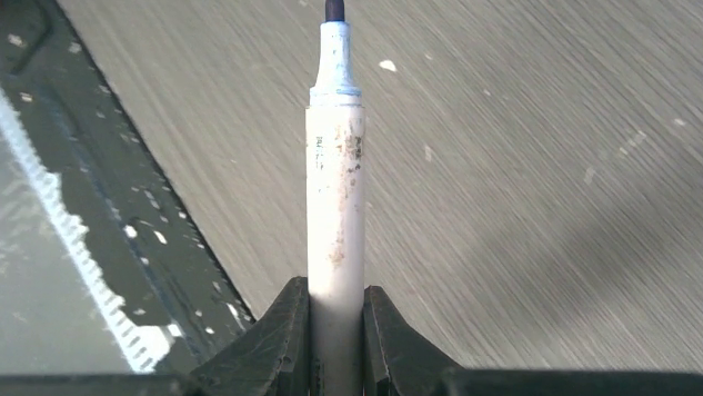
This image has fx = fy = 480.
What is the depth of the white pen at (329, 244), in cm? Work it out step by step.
Real size ≈ 1.4 cm
Edges: (308, 244), (363, 244)
Size in the image = 363 − 308 = 55 px
Depth = focal length × real size ÷ size in the image = 480 × 1.4 ÷ 55 = 12.2 cm
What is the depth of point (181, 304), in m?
0.39
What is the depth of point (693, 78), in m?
0.25
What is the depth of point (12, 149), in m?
0.47
